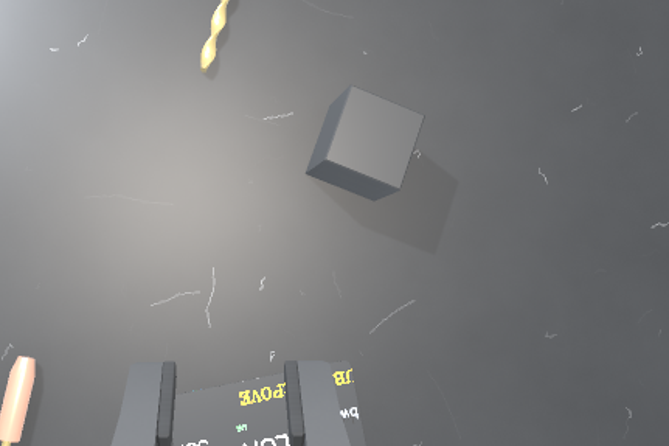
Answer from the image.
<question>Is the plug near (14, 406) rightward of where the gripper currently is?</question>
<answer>No</answer>
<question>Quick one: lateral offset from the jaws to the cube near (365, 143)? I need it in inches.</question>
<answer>Right by 2.3 inches</answer>
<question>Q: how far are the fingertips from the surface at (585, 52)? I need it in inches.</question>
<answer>12.4 inches</answer>
